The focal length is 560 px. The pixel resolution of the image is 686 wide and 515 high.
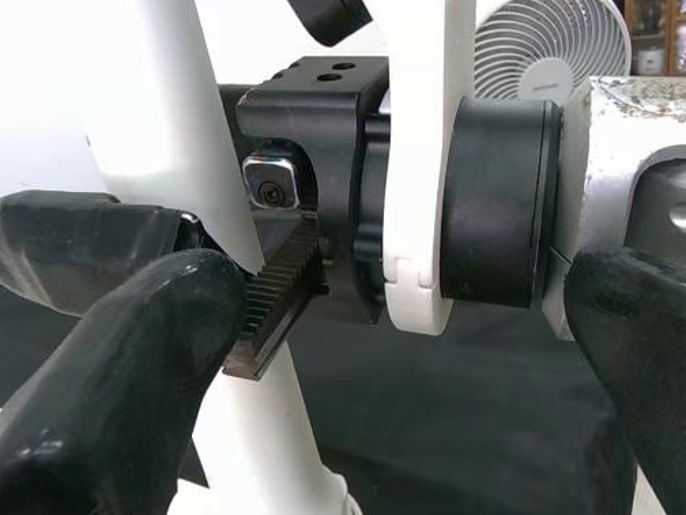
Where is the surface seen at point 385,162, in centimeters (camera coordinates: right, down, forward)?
(0.8, -1.9, 11.1)

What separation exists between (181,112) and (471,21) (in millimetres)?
61

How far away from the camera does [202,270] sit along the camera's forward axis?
0.289ft

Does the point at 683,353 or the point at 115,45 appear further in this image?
the point at 115,45

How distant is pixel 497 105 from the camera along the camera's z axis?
0.111 m

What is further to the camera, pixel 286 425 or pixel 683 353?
pixel 286 425

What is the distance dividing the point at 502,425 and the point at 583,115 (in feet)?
0.849

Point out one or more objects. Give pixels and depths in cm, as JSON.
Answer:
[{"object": "white leg", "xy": [207, 180], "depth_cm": 12.2}]

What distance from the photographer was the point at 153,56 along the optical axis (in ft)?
0.350

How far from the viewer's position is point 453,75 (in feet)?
0.340

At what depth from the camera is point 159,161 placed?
116mm

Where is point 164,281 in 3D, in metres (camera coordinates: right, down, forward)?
(-0.025, 0.003, 0.078)

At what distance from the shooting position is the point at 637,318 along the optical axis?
0.260 feet

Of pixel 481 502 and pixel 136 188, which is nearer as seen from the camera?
pixel 136 188

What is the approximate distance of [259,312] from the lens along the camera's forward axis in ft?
0.357

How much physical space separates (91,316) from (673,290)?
0.244ft

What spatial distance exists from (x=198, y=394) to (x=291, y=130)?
55 mm

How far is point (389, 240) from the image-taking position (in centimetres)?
10.9
